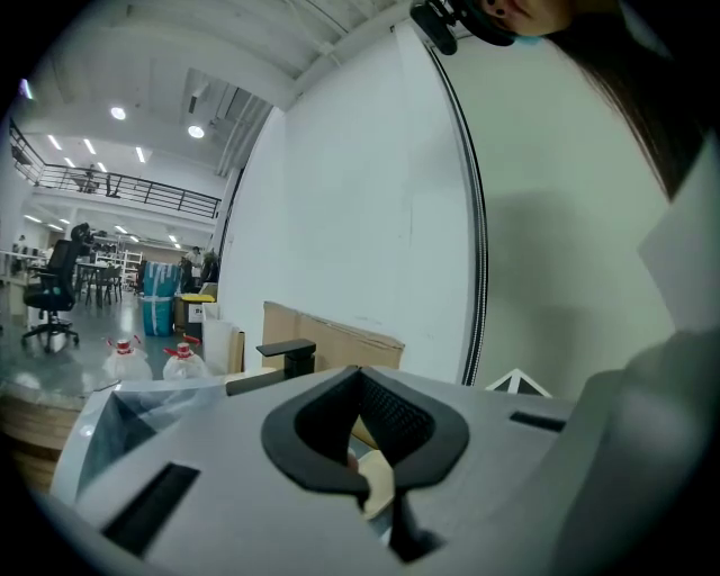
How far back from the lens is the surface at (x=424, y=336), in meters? 0.242 metres
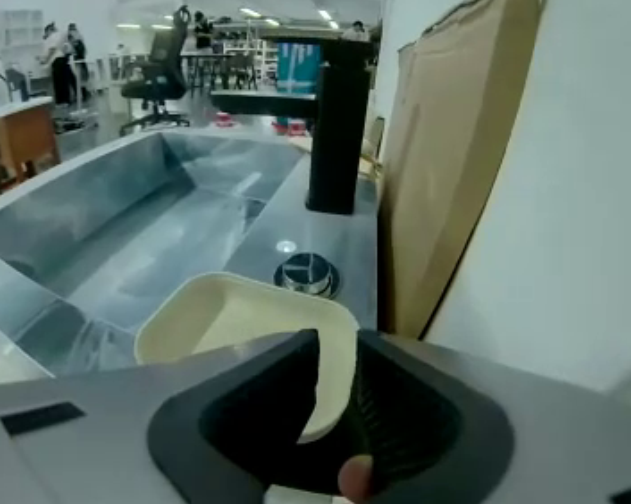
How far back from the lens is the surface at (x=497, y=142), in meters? 0.097 metres
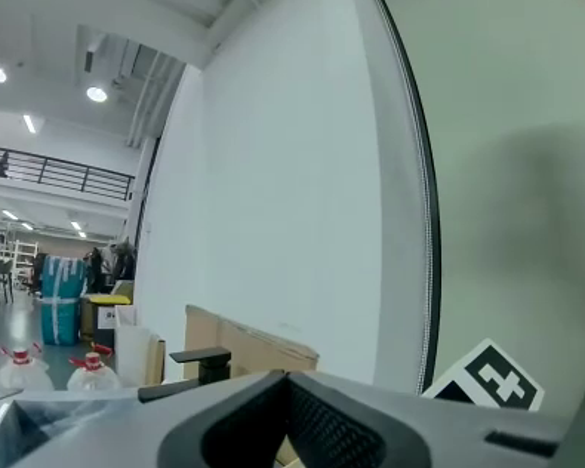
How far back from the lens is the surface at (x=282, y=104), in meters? 0.548 metres
